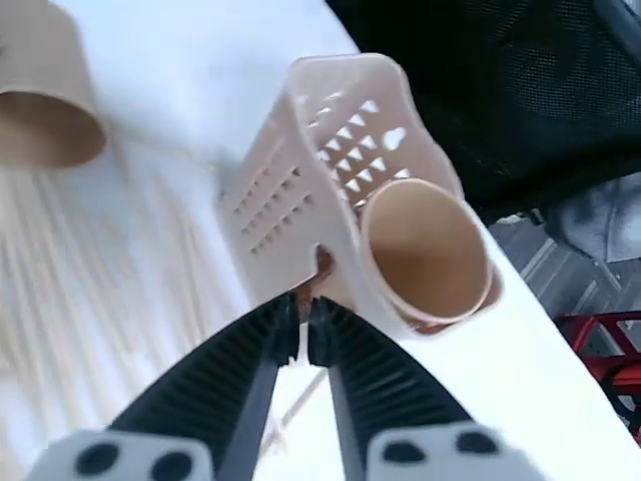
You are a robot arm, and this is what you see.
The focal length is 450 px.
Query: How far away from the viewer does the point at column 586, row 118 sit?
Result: 54.3cm.
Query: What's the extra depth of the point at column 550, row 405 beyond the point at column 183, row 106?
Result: 7.5cm.
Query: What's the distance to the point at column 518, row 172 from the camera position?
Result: 67.8cm.
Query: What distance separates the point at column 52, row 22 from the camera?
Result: 26.1cm.
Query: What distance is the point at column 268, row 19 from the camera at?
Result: 41.1cm.
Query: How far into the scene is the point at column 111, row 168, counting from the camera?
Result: 31.0cm.
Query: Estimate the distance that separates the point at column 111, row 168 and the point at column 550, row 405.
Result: 42.4cm.
